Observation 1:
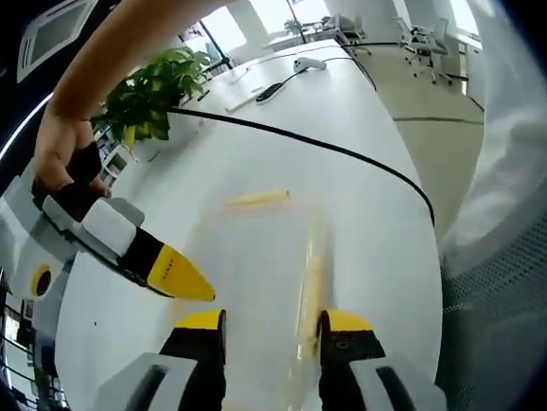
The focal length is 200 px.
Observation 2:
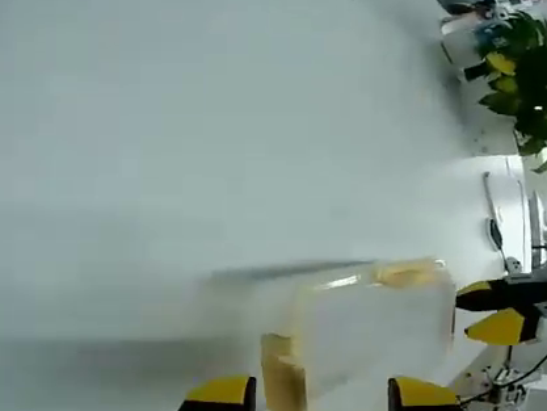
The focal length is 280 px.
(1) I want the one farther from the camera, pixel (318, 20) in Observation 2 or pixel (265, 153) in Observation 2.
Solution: Pixel (318, 20) in Observation 2.
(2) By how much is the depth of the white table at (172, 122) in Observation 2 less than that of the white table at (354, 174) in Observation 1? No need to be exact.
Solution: 72 millimetres.
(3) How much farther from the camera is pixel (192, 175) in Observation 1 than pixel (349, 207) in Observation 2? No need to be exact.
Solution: 166 millimetres.
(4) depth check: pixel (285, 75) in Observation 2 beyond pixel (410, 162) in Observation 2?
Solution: No.
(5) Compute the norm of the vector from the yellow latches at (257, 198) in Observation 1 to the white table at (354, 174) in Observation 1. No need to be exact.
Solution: Approx. 137 millimetres.
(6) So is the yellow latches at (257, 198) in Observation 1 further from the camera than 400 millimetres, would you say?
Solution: No.
